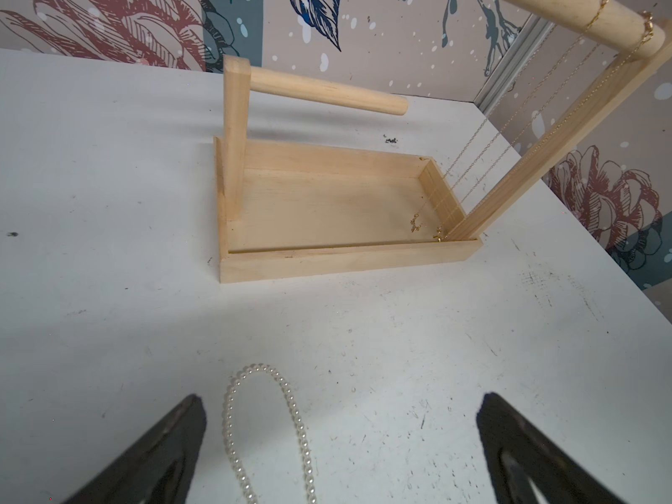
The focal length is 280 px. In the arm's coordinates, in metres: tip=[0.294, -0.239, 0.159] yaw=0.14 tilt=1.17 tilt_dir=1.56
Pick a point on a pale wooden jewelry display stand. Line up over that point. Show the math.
Pale wooden jewelry display stand: at (315, 207)
Where the gripper would land: (274, 450)
Offset right in the image: about 0.016 m
Offset up in the image: about 0.230 m
Image right, in the arm's axes = (cos(yaw), sin(yaw)) = (cos(0.14), sin(0.14)) = (0.990, 0.140)
Image up, in the arm's axes = (-sin(yaw), cos(yaw)) = (-0.140, 0.990)
Move = offset right * image right + offset up * image up = 0.016 * (0.990, 0.140) + 0.230 * (-0.140, 0.990) = (-0.016, 0.230) m
New position = tip + move = (0.294, -0.239) + (-0.016, 0.230) = (0.278, -0.009) m
Length of the move = sqrt((-0.016)^2 + 0.230^2) = 0.231 m
Already lined up (within 0.02 m)? 0.231 >= 0.02, so no
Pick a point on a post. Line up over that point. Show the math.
Post: at (237, 65)
Where the gripper would land: (274, 450)
Offset right in the image: about -0.073 m
Offset up in the image: about 0.180 m
Image right, in the arm's axes = (cos(yaw), sin(yaw)) = (cos(0.14), sin(0.14)) = (0.990, 0.140)
Image up, in the arm's axes = (-sin(yaw), cos(yaw)) = (-0.140, 0.990)
Move = offset right * image right + offset up * image up = -0.073 * (0.990, 0.140) + 0.180 * (-0.140, 0.990) = (-0.097, 0.168) m
New position = tip + move = (0.294, -0.239) + (-0.097, 0.168) = (0.197, -0.071) m
Length of the move = sqrt((-0.097)^2 + 0.168^2) = 0.194 m
Already lined up (within 0.02 m)? 0.194 >= 0.02, so no
